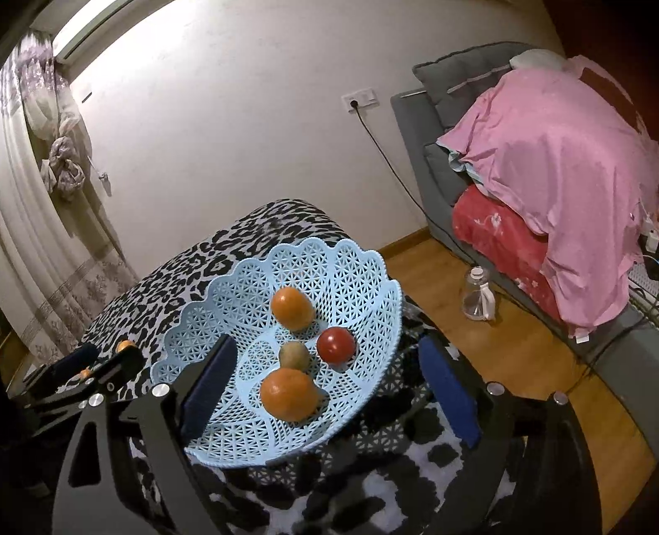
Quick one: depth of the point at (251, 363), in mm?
220 millimeters
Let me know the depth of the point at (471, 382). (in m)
0.071 meters
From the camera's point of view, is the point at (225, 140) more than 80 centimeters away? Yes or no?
yes
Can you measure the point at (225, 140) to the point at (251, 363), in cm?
117.1 centimeters
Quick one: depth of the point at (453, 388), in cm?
7.6 centimeters
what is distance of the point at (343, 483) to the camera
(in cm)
11.0 centimeters
